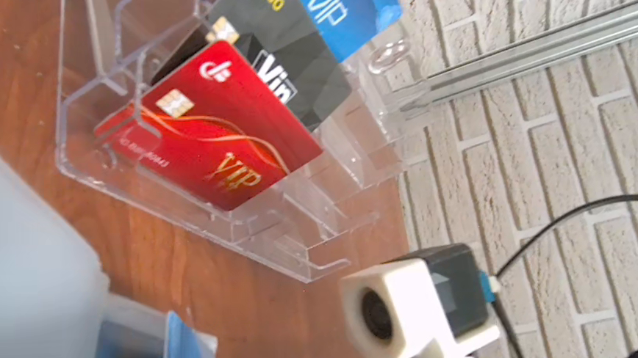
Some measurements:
> A curtain is raised over the photo from its bottom edge. Which of the black VIP card at pixel (x=260, y=18) or the red VIP card at pixel (x=226, y=140) gets covered first?
1: the red VIP card
2: the black VIP card
1: the red VIP card
> If the robot must leave behind whichever item appears nearer the top of the photo, which of the black VIP card at pixel (x=260, y=18) or the red VIP card at pixel (x=226, y=140) does it take?
1: the red VIP card
2: the black VIP card
1: the red VIP card
